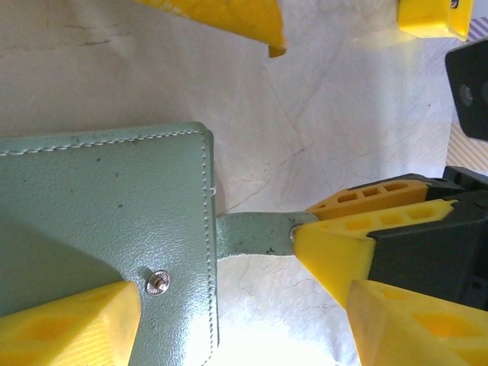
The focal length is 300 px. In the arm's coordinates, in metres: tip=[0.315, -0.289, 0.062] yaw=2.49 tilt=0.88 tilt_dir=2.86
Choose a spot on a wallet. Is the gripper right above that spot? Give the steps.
Wallet: at (104, 207)
Where the gripper would land: (186, 270)
Offset right in the picture ≈ -0.027 m
Offset up in the picture ≈ 0.029 m
Picture right, in the arm's axes = (cos(yaw), sin(yaw)) = (cos(2.49), sin(2.49)) = (-0.795, 0.606)
Picture up, in the arm's axes = (-sin(yaw), cos(yaw)) = (-0.606, -0.795)
Move = offset right × picture right + offset up × picture up = -0.027 × (-0.795, 0.606) + 0.029 × (-0.606, -0.795) = (0.004, -0.039) m
New position = tip + move = (0.315, -0.289) + (0.004, -0.039) = (0.319, -0.328) m
Distance to move = √(0.004² + (-0.039)²) = 0.039 m
Lined up (within 0.02 m)? 0.039 ≥ 0.02, so no
